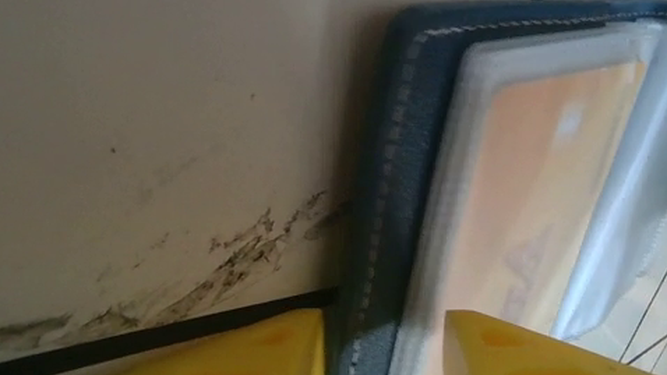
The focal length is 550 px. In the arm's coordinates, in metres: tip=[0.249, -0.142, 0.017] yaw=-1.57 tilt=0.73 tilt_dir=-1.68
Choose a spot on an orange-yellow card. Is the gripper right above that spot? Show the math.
Orange-yellow card: pixel (535, 158)
Spot straight below the gripper: (385, 335)
Gap right in the image ~ 0.033 m
Gap up in the image ~ 0.024 m
Image right, in the arm's axes = (cos(yaw), sin(yaw)) = (cos(-1.57), sin(-1.57)) = (0.001, -1.000)
Image up, in the arm's axes = (-sin(yaw), cos(yaw)) = (1.000, 0.001)
Move = gap right * image right + gap up * image up = 0.033 * (0.001, -1.000) + 0.024 * (1.000, 0.001) = (0.024, -0.033) m
New position = tip + move = (0.249, -0.142) + (0.024, -0.033) = (0.273, -0.175) m
Distance to move = sqrt(0.024**2 + (-0.033)**2) = 0.041 m
Lined up (within 0.02 m)? 0.041 >= 0.02, so no
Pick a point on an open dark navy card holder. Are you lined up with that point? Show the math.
Open dark navy card holder: pixel (401, 89)
Spot straight below the gripper: (385, 335)
Gap right in the image ~ 0.004 m
Gap up in the image ~ 0.045 m
Image right, in the arm's axes = (cos(yaw), sin(yaw)) = (cos(-1.57), sin(-1.57)) = (0.001, -1.000)
Image up, in the arm's axes = (-sin(yaw), cos(yaw)) = (1.000, 0.001)
Move = gap right * image right + gap up * image up = 0.004 * (0.001, -1.000) + 0.045 * (1.000, 0.001) = (0.045, -0.004) m
New position = tip + move = (0.249, -0.142) + (0.045, -0.004) = (0.294, -0.146) m
Distance to move = sqrt(0.045**2 + (-0.004)**2) = 0.045 m
Lined up (within 0.02 m)? 0.045 >= 0.02, so no
